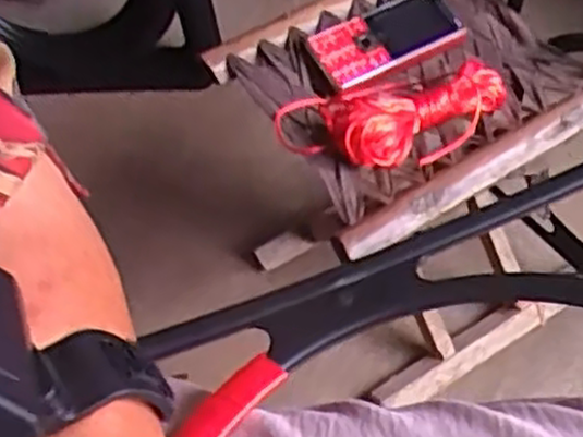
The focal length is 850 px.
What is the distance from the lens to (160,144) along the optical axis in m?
1.135

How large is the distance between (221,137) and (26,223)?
777 mm

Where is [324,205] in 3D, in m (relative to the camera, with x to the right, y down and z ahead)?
(0.040, -0.015, 1.002)

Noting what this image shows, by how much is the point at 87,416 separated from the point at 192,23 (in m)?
0.888

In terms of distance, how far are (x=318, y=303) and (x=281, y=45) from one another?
375 mm

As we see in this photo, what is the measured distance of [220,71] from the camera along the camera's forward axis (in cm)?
71.1

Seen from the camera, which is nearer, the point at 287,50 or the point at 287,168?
the point at 287,50

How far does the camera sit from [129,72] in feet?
4.236

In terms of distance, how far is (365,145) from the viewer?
622 mm

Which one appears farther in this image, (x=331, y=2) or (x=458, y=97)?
(x=331, y=2)

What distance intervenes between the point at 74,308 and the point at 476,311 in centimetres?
62.9

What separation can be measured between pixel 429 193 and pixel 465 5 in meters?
0.235

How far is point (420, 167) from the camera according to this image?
25.02 inches

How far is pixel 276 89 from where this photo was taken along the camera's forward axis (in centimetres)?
70.2

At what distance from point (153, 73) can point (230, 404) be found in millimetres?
970

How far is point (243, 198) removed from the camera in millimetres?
1065

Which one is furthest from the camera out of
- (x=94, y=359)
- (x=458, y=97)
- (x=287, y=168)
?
(x=287, y=168)

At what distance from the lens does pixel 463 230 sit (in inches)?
15.86

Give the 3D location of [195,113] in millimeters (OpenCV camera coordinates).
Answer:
(-117, -131, 1132)

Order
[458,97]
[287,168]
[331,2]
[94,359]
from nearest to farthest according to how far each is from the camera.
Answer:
[94,359] < [458,97] < [331,2] < [287,168]

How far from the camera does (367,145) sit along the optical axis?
622 millimetres

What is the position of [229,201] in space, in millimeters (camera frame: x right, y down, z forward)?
(-72, -20, 1072)
